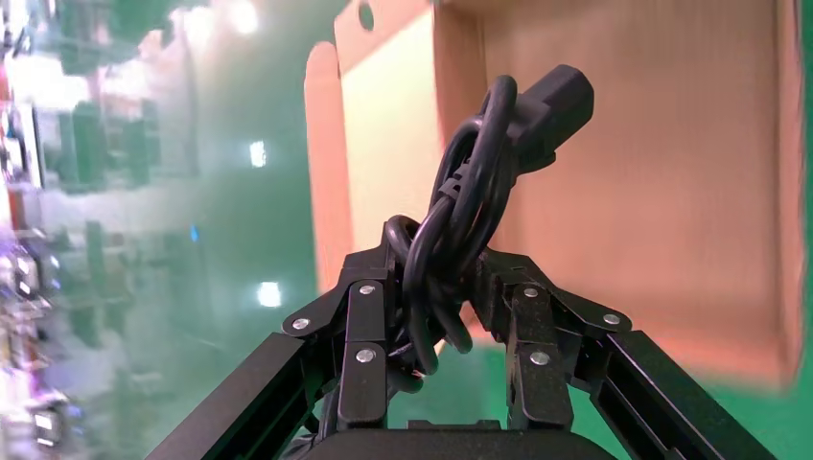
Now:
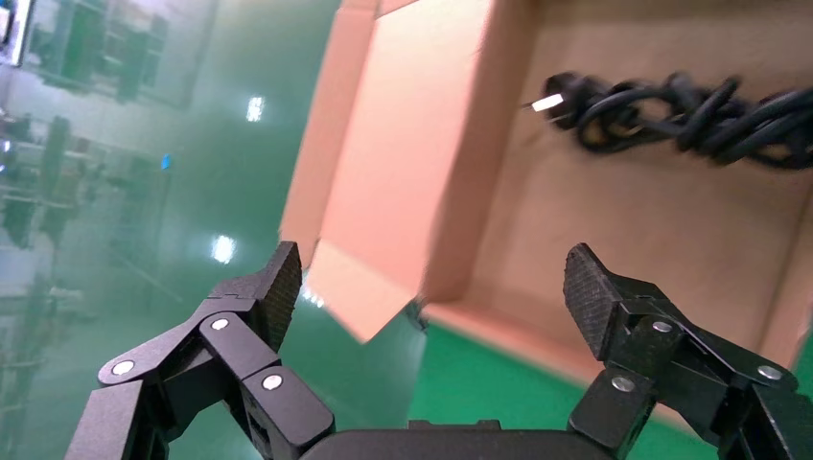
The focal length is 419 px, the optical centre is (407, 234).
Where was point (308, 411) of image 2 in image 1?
on the gripper
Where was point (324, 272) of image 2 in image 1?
hidden
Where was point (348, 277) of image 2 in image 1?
hidden
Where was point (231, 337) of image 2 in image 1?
on the gripper
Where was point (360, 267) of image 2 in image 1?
hidden
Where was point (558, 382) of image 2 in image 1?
hidden
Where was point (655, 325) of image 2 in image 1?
on the gripper
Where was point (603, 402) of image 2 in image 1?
on the gripper
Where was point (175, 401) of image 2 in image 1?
on the gripper
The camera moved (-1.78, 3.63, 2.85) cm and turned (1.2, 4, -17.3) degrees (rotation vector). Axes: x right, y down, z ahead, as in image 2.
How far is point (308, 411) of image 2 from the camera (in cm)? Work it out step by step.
In image 1: it moves with the camera, so can't triangulate
Depth by eye ≈ 7.9 cm
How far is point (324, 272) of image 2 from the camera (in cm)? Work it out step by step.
In image 1: hidden, so can't triangulate
Depth by eye ≈ 37.9 cm
